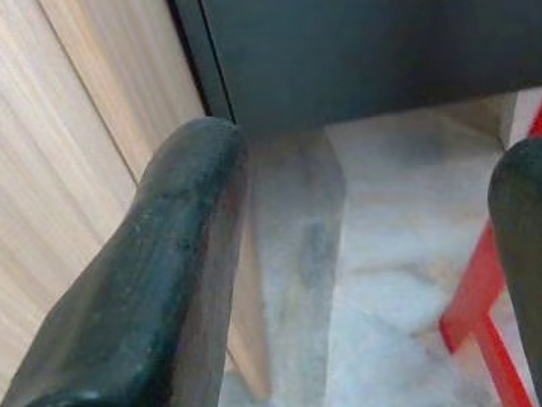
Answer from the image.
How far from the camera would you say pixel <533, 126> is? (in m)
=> approx. 0.395m
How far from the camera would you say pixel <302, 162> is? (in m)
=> approx. 0.852m
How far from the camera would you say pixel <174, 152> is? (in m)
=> approx. 0.091m
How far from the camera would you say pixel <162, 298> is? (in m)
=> approx. 0.063m
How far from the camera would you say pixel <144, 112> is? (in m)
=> approx. 0.340m
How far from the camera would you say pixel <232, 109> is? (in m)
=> approx. 0.555m
